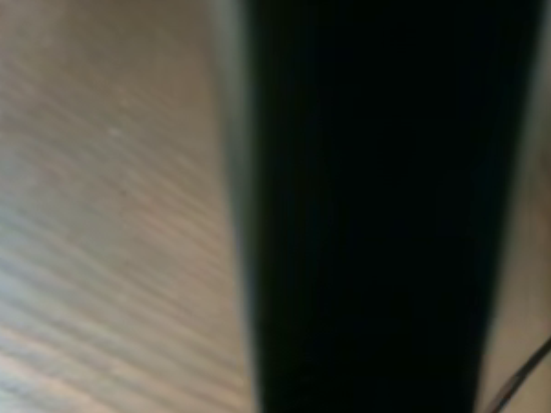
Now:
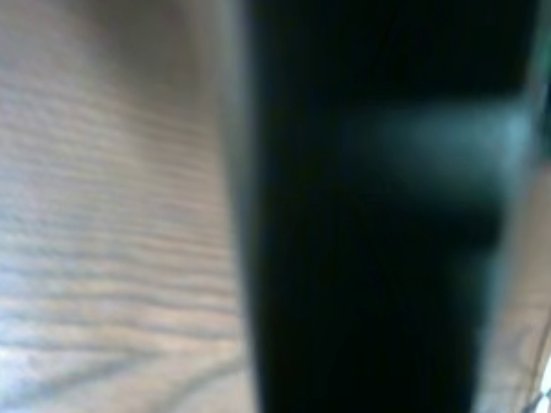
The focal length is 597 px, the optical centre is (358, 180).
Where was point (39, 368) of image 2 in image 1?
out of view
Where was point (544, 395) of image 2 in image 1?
out of view
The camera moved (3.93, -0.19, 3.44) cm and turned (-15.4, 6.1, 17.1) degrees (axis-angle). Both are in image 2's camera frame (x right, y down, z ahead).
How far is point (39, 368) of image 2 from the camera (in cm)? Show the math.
Match in image 1: out of view, so can't triangulate
Depth by eye ≈ 22.4 cm
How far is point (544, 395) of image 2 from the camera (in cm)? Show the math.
Match in image 1: out of view, so can't triangulate
Depth by eye ≈ 56.2 cm
